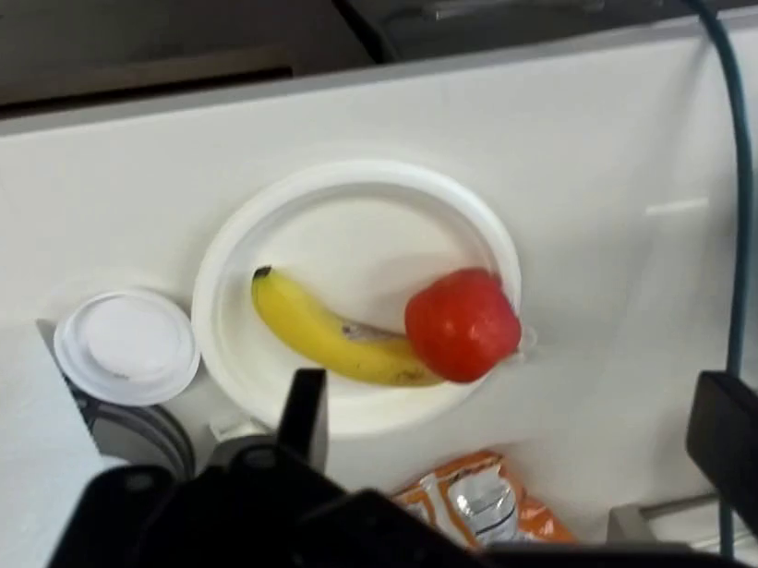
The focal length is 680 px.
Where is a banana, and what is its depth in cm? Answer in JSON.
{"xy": [361, 352], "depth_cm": 46.0}
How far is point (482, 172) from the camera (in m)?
0.443
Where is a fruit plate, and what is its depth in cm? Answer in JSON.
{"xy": [365, 224], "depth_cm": 44.5}
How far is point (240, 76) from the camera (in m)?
0.636
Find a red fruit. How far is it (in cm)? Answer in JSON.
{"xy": [463, 331], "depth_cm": 42.5}
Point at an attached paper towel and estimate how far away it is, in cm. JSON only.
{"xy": [20, 460], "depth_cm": 38.0}
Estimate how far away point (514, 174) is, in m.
0.446
